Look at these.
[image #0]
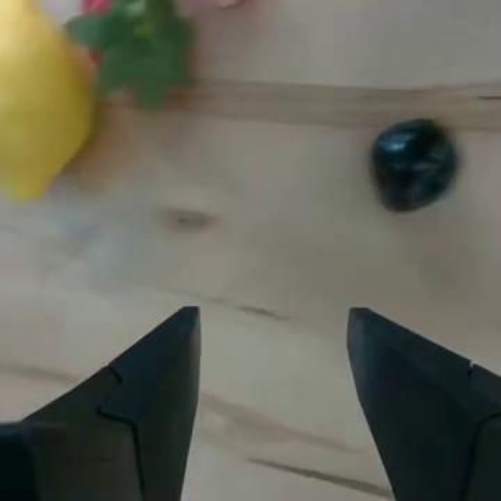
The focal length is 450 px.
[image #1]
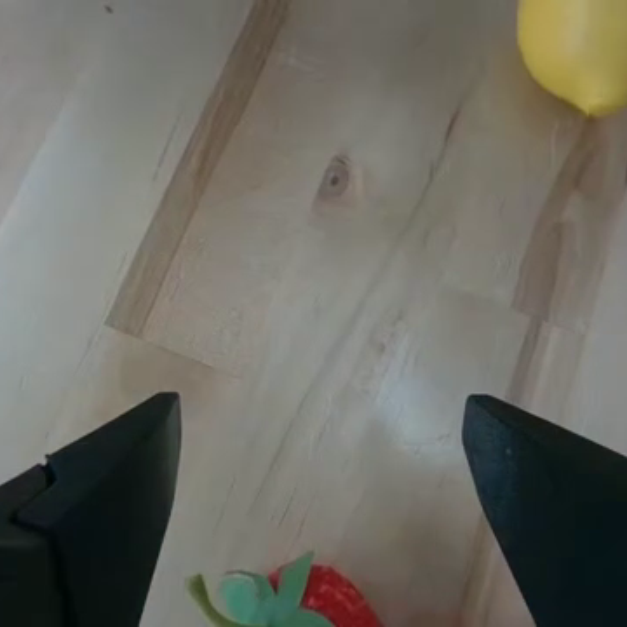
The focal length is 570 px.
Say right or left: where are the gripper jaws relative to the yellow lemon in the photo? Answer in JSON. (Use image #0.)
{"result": "right"}
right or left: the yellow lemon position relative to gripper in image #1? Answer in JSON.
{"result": "right"}
